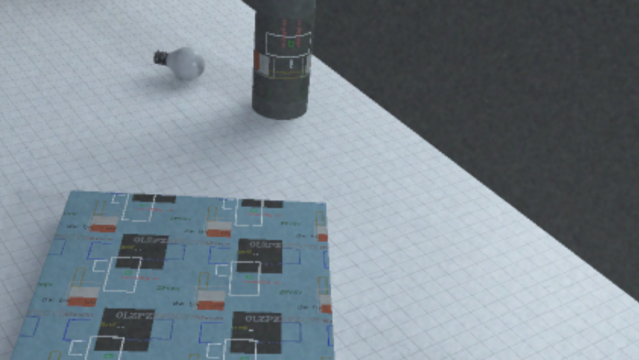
The camera's distance to the spot at x=513, y=148 comes out to 221.0 cm.
The distance separating the bulb near x=182, y=61 and the bottle near x=284, y=26 is roughly 10.9 cm.
Relative to the camera, the bulb near x=182, y=61 sits at a depth of 75.7 cm.
The distance from the spot at x=469, y=316 to the spot at x=199, y=234 is 17.2 cm.
The camera is separated from the bottle near x=284, y=26 by 68.9 cm.
Along the camera's viewing axis, the spot at x=55, y=222 is 59.7 cm out.
From the viewpoint of this photo, the spot at x=295, y=208 is 60.0 cm away.
In camera coordinates, the spot at x=96, y=353 has a depth of 47.8 cm.
